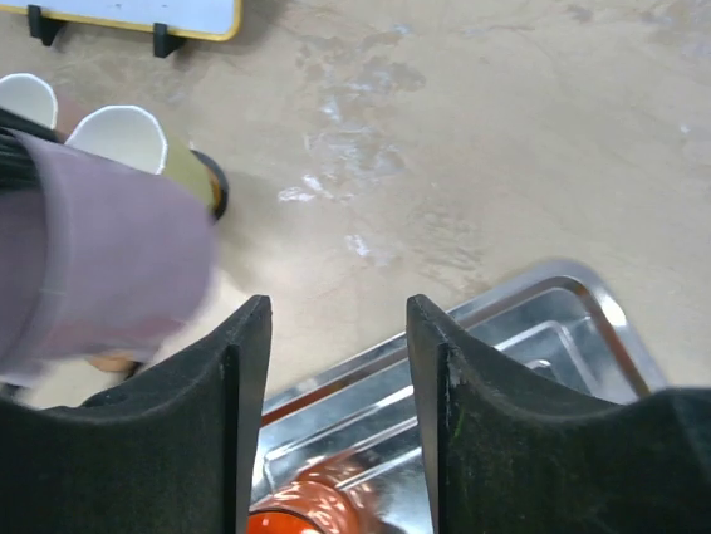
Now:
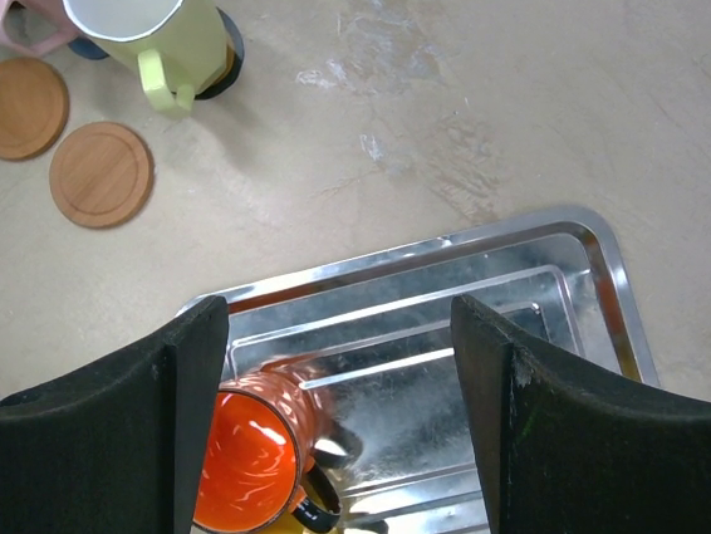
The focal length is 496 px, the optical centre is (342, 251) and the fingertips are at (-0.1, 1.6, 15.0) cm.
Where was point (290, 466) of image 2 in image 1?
out of view
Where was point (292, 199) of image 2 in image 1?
[294, 308]
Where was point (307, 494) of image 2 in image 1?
out of view
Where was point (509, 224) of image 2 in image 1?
[500, 289]
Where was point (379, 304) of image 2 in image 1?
[395, 392]
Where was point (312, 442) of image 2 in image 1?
out of view
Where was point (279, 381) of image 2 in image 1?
[315, 488]
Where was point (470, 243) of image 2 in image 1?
[469, 315]
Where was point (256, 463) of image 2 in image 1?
out of view
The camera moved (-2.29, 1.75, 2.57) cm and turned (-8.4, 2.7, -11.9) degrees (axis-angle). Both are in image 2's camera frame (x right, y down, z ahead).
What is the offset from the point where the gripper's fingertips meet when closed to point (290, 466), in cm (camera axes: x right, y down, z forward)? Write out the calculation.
In image 1: out of view, so can't triangulate
Depth by eye ≈ 29.9 cm
Right of the camera = (x - centre x) · depth / focal length = (290 - 342) · 29.9 / 496 = -3.1 cm
Down from the camera = (y - centre y) · depth / focal length = (466 - 251) · 29.9 / 496 = 13.0 cm
From the fingertips = (right, down, depth) - fingertips = (-3.1, 13.0, 29.9) - (-0.1, 1.6, 15.0) = (-3.0, 11.4, 14.9) cm
Between the fingers? no
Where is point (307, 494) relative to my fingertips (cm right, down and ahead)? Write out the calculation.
In image 1: out of view, so can't triangulate
Depth by eye ≈ 30.8 cm
Right of the camera = (x - centre x) · depth / focal length = (307 - 342) · 30.8 / 496 = -2.2 cm
Down from the camera = (y - centre y) · depth / focal length = (494 - 251) · 30.8 / 496 = 15.1 cm
From the fingertips = (right, down, depth) - fingertips = (-2.2, 15.1, 30.8) - (-0.1, 1.6, 15.0) = (-2.1, 13.5, 15.8) cm
Between the fingers? no
